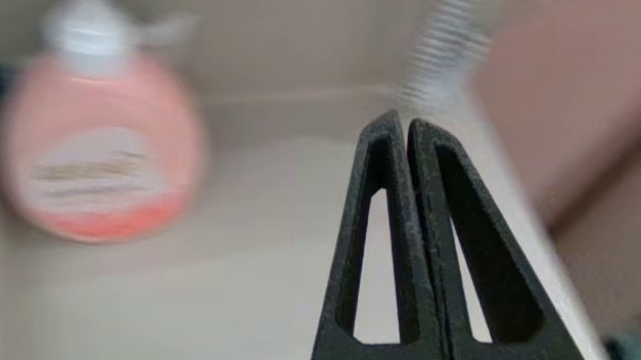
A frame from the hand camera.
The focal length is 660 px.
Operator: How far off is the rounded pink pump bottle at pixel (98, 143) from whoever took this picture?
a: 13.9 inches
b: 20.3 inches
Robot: a
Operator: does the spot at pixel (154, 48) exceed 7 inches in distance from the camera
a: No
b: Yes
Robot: b
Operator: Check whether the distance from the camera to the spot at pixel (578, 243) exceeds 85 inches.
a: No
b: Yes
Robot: a
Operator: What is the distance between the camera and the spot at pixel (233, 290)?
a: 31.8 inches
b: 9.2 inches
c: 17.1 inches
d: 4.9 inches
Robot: c
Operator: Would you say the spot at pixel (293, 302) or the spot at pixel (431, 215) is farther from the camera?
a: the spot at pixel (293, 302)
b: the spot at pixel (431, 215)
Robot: a
